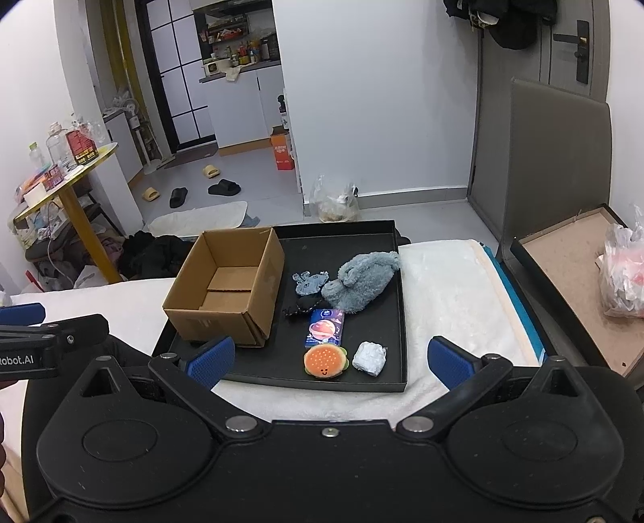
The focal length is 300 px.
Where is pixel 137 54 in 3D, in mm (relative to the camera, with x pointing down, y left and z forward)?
(-2071, 1883, 1898)

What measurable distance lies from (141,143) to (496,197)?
115.93 inches

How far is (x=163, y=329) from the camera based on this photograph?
0.45 m

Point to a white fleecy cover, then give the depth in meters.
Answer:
(447, 290), 0.471 meters

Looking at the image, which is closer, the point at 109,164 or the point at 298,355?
the point at 298,355

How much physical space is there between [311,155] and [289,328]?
3.397ft

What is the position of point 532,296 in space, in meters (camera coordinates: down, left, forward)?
(0.056, -0.377, 0.467)

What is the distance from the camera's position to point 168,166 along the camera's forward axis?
8.029ft

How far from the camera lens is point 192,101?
238.6 centimetres

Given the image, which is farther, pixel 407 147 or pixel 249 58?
pixel 249 58

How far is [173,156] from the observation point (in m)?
2.60

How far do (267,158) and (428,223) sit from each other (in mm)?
1374

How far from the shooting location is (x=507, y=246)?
1.857 ft

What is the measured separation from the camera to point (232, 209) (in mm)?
1625

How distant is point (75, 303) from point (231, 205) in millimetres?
1186

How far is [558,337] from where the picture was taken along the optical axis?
387 millimetres

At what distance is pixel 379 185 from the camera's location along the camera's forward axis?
1435 millimetres

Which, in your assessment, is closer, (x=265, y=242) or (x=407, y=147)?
(x=265, y=242)

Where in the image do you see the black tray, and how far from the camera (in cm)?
(399, 322), 45.4 cm
